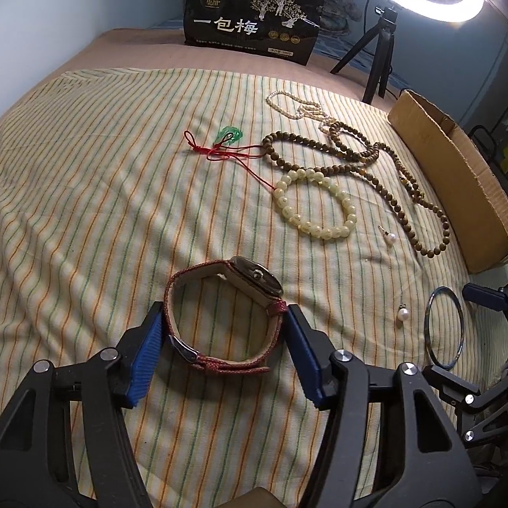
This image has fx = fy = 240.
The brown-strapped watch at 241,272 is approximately 5.8 cm in width.
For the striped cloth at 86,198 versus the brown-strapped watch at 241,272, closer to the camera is the brown-strapped watch.
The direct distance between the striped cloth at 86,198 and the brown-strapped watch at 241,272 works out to 11.3 cm.
